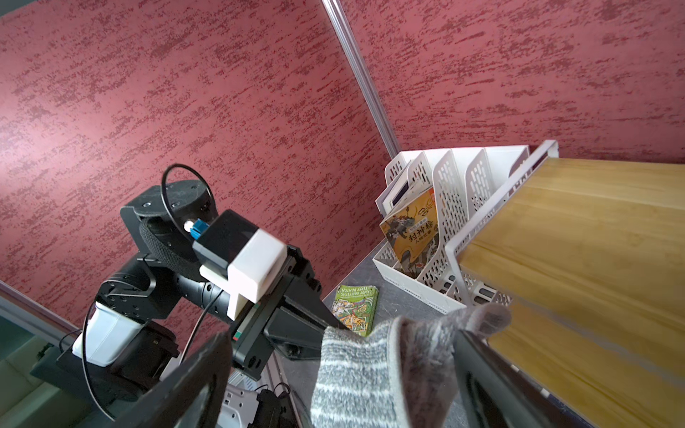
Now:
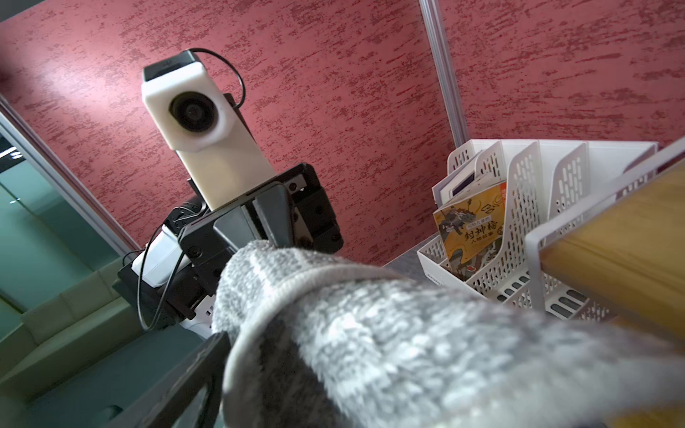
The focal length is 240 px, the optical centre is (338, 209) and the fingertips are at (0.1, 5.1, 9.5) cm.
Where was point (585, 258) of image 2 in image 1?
[487, 256]
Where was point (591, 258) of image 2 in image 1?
[491, 255]
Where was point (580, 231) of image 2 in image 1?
[482, 233]
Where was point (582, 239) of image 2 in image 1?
[483, 241]
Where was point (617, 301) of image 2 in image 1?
[511, 289]
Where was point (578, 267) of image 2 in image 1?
[483, 265]
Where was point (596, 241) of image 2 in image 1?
[492, 241]
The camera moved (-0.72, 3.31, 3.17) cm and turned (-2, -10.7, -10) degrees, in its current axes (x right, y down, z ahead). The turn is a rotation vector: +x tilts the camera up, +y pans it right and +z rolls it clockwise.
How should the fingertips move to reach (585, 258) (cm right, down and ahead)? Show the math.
Same point in image 1: (487, 256)
Lens distortion: small
With the camera's turn undone = (487, 256) rotated by (2, 10.7, 10) degrees = (544, 286)
Shift in x = 544 − 585 = -41 px
Pixels from centre = 544 − 338 = 206 px
Depth = (focal length × move right − pixels from centre × move ahead) ÷ shift = (240 × (-0.72) − 206 × 3.17) ÷ (-41) = (-172.8 − 653.02) ÷ (-41) = -825.82 ÷ (-41) = 20.1 cm
Right of the camera ≈ 20.8 cm
Down from the camera ≈ 3.8 cm
Offset = (right, down, depth) − fingertips = (20.8, 3.8, 20.1) − (0.1, 5.1, 9.5) = (20.7, -1.3, 10.6) cm
If I closed now, would that point be between the fingertips? no
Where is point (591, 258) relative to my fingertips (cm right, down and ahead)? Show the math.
Same point in image 1: (491, 255)
Lens distortion: small
With the camera's turn undone = (491, 255) rotated by (2, 10.7, 10) degrees = (550, 286)
Shift in x = 550 − 591 = -41 px
Pixels from centre = 550 − 338 = 212 px
Depth = (focal length × move right − pixels from centre × move ahead) ÷ shift = (240 × (-0.72) − 212 × 3.17) ÷ (-41) = (-172.8 − 672.04) ÷ (-41) = -844.84 ÷ (-41) = 20.6 cm
Right of the camera ≈ 21.8 cm
Down from the camera ≈ 3.9 cm
Offset = (right, down, depth) − fingertips = (21.8, 3.9, 20.6) − (0.1, 5.1, 9.5) = (21.7, -1.2, 11.1) cm
If I closed now, would that point be between the fingertips? no
